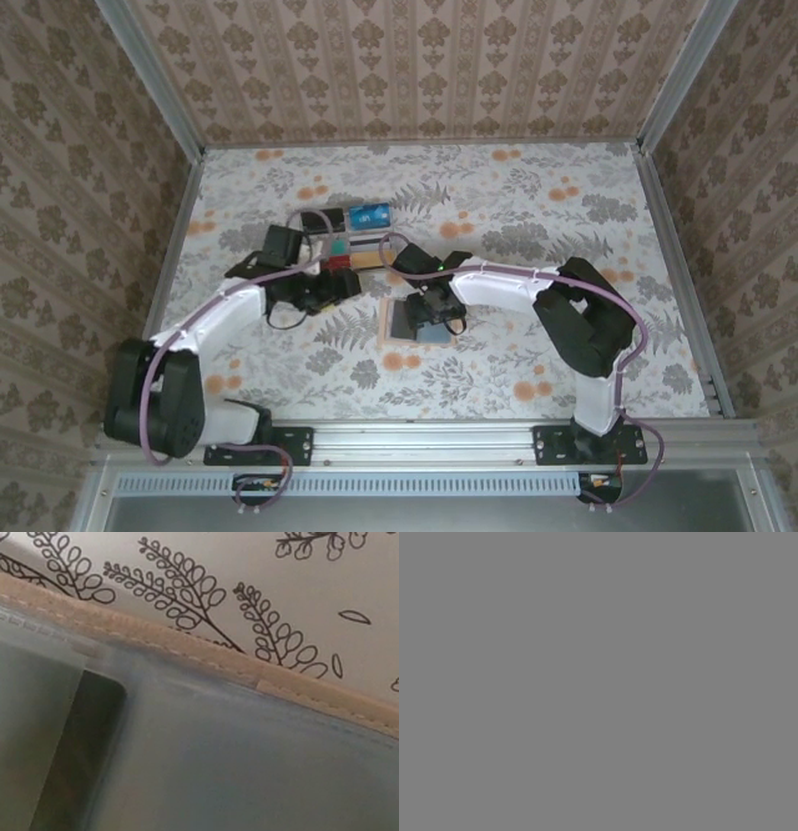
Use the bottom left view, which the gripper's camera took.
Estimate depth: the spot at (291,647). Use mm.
87 mm
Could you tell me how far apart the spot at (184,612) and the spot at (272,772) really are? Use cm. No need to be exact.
3 cm
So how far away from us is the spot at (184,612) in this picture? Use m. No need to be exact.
0.09 m
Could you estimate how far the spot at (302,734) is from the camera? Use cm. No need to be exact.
9 cm
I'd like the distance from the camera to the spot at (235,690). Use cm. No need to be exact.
9 cm
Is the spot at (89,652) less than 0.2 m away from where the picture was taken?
Yes
